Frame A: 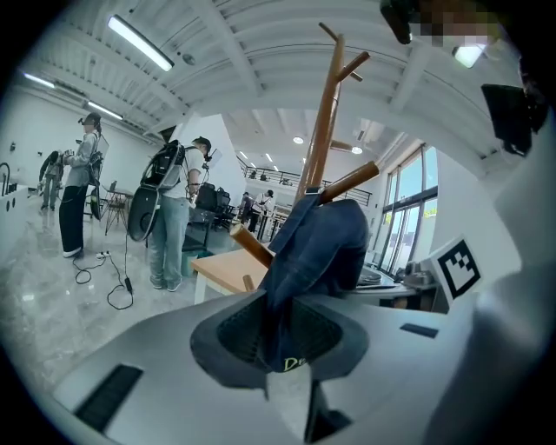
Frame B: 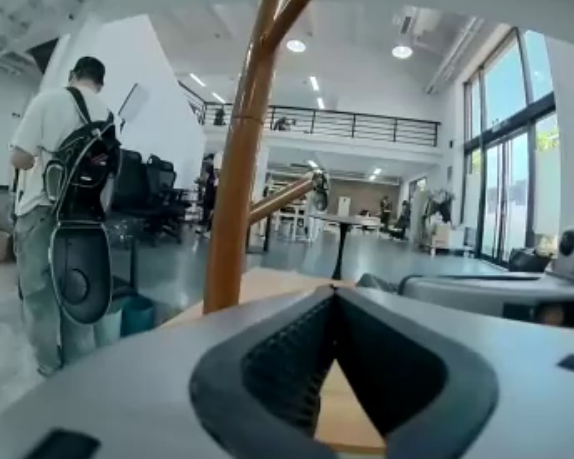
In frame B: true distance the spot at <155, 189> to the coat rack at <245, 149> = 3.73 m
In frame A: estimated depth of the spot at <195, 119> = 2.02 m
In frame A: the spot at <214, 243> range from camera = 2.19 m
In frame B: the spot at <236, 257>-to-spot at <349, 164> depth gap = 5.54 m
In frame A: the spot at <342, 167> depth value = 5.56 m
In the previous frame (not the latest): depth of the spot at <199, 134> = 2.32 m
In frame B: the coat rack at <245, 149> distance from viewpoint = 0.21 m
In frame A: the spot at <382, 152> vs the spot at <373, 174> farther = the spot at <382, 152>
